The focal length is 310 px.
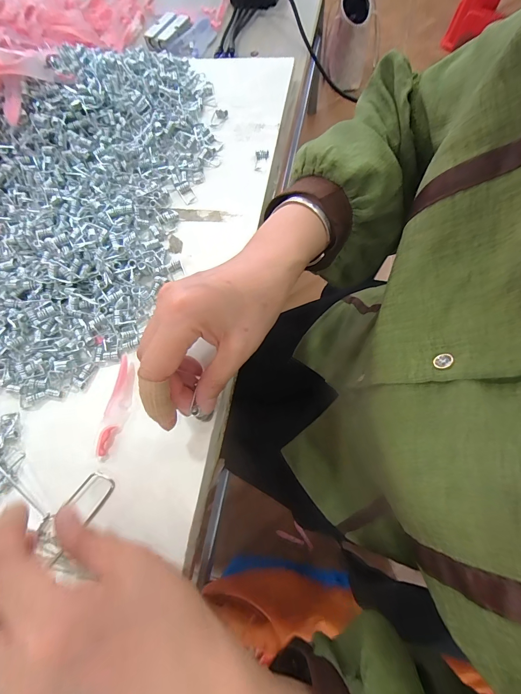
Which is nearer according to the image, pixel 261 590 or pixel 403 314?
pixel 403 314

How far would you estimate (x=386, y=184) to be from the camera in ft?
0.800

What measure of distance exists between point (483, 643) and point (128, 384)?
268mm

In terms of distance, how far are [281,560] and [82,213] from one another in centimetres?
89.3

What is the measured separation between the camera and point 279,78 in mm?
377

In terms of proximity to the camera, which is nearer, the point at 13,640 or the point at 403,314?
the point at 13,640

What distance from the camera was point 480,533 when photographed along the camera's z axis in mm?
151

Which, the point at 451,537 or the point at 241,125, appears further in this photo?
the point at 241,125

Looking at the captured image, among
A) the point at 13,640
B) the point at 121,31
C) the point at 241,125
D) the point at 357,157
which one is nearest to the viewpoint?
the point at 13,640

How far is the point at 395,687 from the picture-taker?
0.547 ft

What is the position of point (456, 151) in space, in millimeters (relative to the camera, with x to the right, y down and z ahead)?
(121, -121, 195)

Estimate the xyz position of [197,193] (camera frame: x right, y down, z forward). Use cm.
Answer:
(-6.6, -15.9, 32.6)

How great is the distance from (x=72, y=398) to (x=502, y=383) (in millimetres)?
311

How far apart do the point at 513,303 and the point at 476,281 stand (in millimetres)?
26

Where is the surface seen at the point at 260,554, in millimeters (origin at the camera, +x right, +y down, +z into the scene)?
(1, 554, 840)

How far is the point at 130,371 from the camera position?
0.872ft

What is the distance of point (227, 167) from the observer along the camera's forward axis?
33.6 centimetres

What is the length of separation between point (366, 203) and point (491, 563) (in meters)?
0.238

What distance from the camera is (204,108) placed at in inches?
14.44

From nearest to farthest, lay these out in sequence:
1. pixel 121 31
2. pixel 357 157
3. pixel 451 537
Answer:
pixel 451 537 → pixel 357 157 → pixel 121 31

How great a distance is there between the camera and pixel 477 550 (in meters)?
0.151

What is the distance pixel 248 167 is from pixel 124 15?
405 millimetres

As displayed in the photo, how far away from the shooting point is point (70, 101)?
13.69 inches
